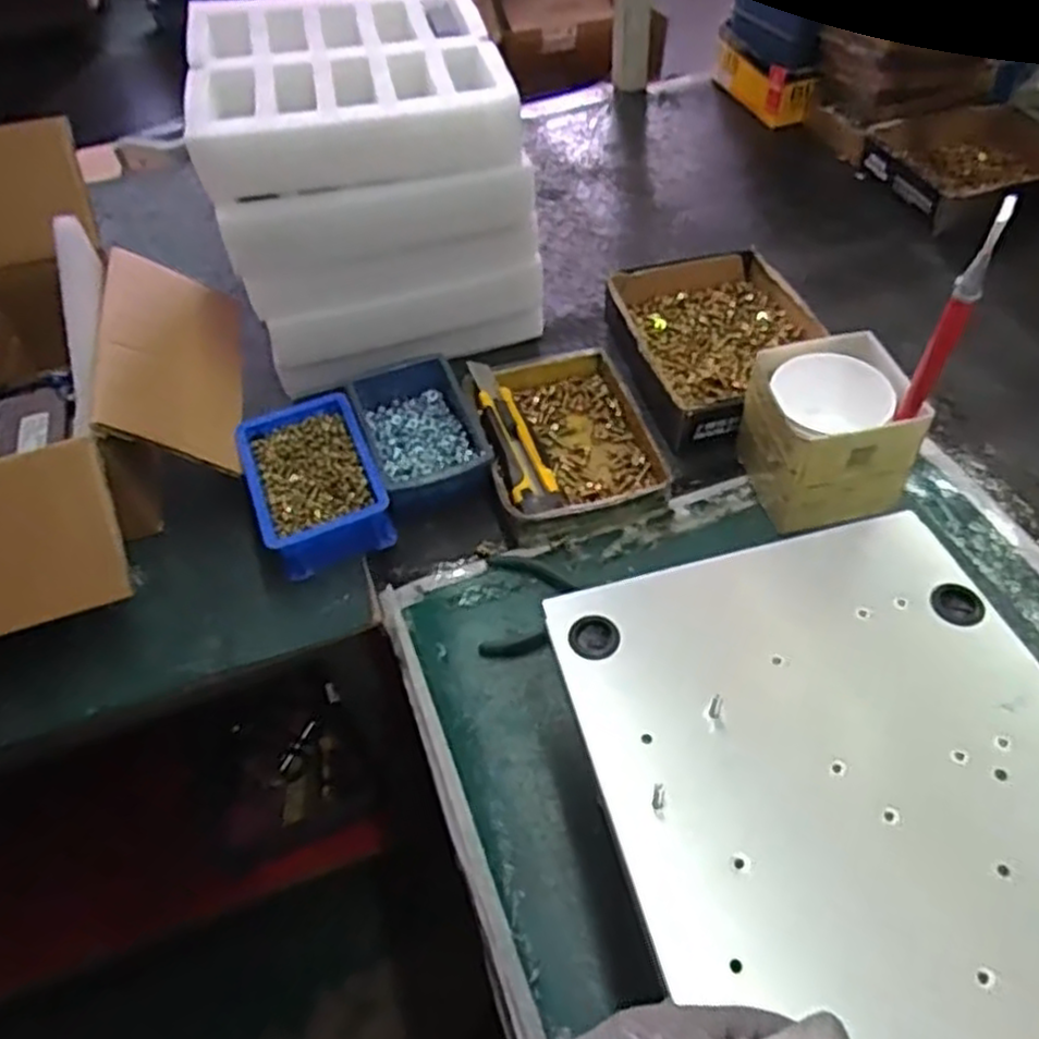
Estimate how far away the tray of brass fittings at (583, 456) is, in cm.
70.7
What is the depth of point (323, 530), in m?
0.658
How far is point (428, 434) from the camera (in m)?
0.700
